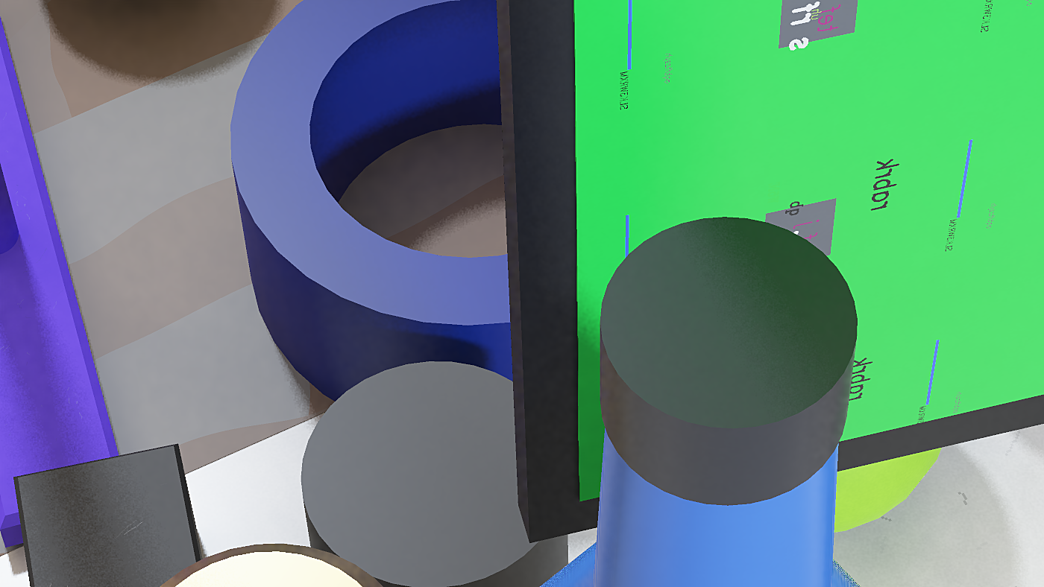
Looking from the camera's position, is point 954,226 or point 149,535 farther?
point 149,535

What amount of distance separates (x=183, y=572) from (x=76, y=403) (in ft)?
0.559

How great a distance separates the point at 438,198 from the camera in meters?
0.734

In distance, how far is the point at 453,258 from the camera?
66.5cm

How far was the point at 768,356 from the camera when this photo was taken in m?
0.344

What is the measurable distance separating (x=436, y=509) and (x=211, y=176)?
15.0cm

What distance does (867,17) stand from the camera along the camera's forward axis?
42.2cm

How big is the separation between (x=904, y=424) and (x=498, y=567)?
0.127m

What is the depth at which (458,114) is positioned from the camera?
2.440ft

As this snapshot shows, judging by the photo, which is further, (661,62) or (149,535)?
(149,535)

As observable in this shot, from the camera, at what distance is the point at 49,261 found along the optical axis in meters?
0.711

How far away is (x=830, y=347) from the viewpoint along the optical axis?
1.130 ft

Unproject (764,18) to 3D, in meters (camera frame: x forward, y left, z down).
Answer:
(0.417, -0.034, -0.039)

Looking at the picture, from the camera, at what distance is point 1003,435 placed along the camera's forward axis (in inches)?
27.23

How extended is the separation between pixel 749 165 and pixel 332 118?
0.278m

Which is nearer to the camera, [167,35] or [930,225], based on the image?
[930,225]

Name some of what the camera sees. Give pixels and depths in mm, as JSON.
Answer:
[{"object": "cylinder", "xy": [424, 481], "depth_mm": 628}]

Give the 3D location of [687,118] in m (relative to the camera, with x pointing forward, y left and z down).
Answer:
(0.431, -0.024, -0.025)
